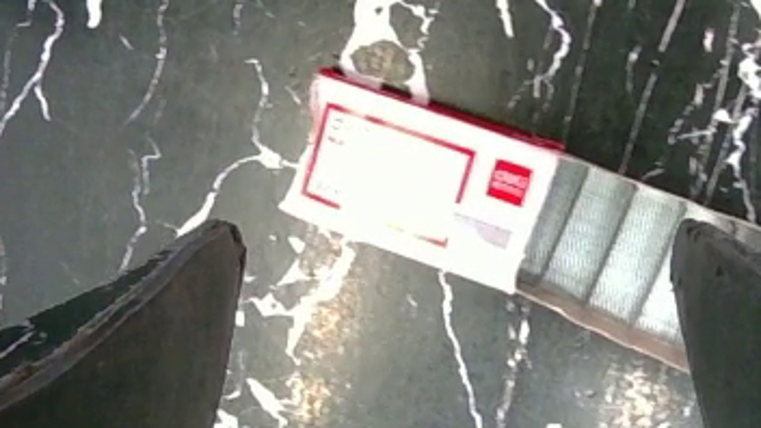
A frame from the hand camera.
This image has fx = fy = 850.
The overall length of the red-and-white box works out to 6.3 cm.
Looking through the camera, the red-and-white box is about 21.8 cm away.
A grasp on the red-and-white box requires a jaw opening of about 3.9 cm.
